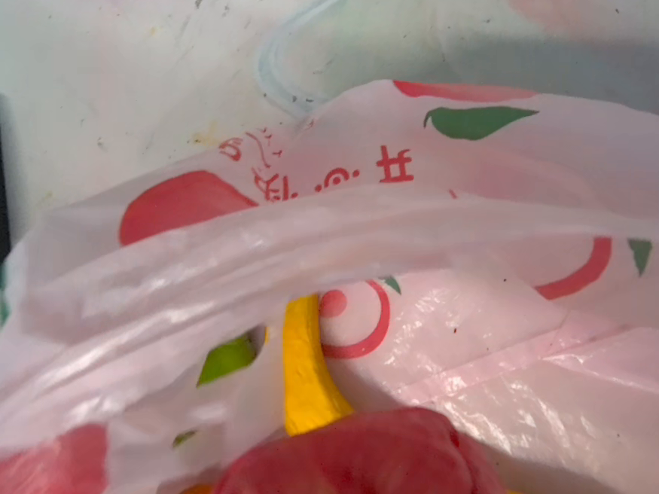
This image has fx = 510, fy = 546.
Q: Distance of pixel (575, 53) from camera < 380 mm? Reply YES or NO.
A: YES
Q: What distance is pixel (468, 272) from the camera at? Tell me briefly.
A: Depth: 248 mm.
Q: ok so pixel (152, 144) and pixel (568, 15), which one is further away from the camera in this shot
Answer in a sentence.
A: That's pixel (152, 144).
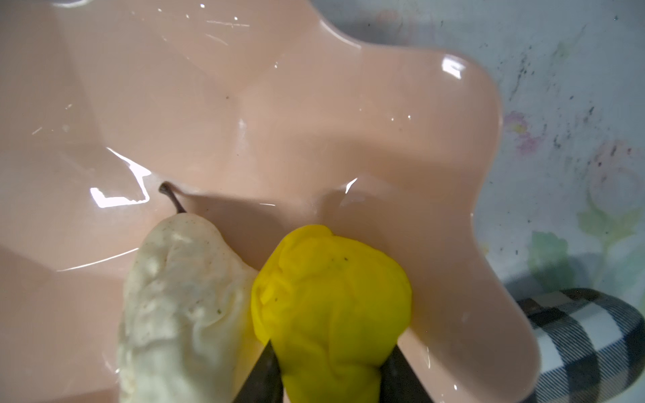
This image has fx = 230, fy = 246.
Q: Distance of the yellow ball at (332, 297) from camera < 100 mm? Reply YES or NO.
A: YES
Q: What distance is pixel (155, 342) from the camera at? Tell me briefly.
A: Depth: 89 mm.
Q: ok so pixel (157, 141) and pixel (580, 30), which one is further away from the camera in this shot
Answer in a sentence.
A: That's pixel (580, 30).
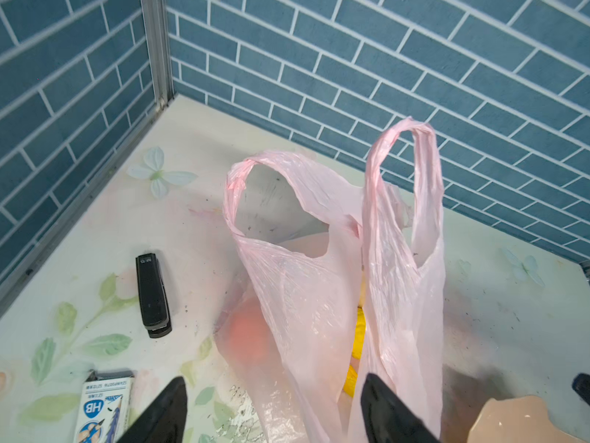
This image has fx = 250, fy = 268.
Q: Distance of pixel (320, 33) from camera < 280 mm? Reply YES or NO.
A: NO
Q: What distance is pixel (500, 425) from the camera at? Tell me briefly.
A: Depth: 375 mm.
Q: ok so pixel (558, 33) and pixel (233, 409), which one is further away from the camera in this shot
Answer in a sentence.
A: That's pixel (558, 33).
